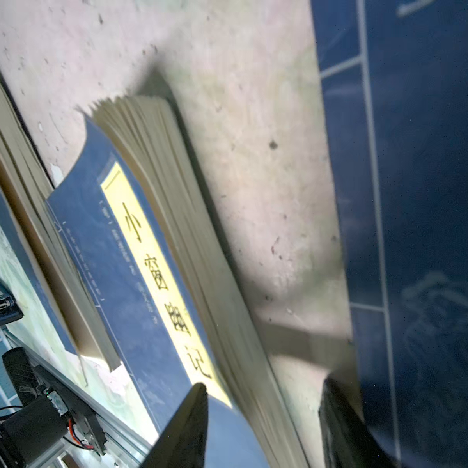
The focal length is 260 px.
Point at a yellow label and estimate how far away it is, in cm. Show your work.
Position in the image: (122, 199)
Edge pixels: (109, 171), (212, 396)
Span in pixels = sqrt((212 - 109)**2 + (396 - 171)**2) = 247 px
True span ~ 8.7 cm
Distance from the camera = focal length * true span / span in pixels = 260 * 8.7 / 247 = 9.2 cm
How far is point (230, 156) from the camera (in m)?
0.084
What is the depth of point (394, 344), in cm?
7.1
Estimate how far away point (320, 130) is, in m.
0.066
